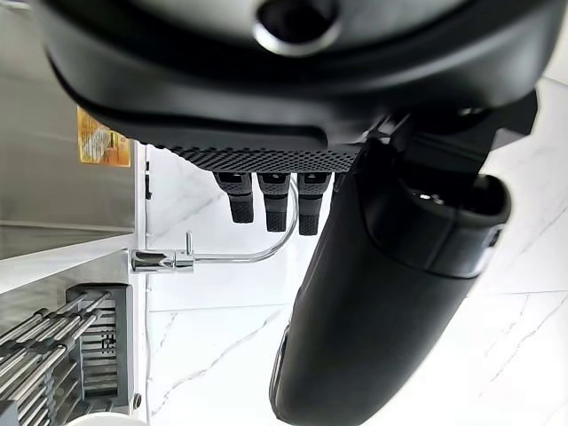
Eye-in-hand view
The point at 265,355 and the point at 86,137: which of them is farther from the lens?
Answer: the point at 265,355
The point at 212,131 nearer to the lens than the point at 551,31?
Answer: no
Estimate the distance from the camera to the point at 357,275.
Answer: 6.7 cm
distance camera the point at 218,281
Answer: 62.8 cm
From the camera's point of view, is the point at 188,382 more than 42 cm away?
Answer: yes
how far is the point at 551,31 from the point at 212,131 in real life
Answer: 6.4 cm
